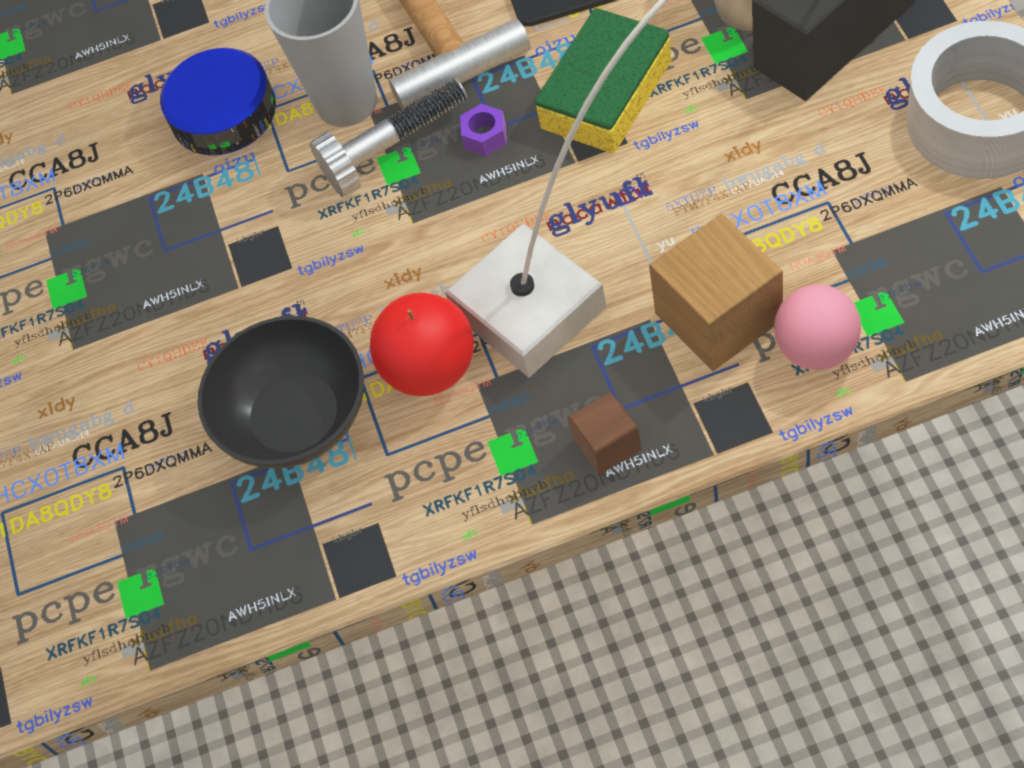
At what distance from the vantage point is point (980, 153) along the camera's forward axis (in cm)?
113.8

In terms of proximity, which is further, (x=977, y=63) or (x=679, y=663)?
(x=679, y=663)

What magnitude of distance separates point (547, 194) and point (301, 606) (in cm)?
31.2

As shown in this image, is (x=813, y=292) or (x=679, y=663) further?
(x=679, y=663)

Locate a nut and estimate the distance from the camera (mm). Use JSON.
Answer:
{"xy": [481, 120], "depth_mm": 1245}

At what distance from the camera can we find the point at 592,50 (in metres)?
1.229

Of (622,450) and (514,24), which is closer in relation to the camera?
(622,450)

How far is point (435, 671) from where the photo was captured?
177.8 cm

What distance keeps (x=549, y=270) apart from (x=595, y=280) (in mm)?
33

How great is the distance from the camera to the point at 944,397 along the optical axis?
3.558 feet

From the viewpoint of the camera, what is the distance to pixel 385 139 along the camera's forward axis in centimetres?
122.2

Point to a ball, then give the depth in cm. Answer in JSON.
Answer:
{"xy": [817, 327], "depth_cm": 106.1}

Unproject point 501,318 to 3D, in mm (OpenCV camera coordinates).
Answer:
(-7, -45, 1123)

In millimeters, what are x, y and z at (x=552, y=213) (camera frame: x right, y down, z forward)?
(30, -125, 1202)

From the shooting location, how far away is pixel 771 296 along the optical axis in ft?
3.580

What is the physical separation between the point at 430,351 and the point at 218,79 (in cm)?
32.7

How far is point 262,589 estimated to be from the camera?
3.559 feet

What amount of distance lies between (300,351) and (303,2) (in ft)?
0.885

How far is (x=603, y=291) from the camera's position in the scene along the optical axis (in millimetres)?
1135
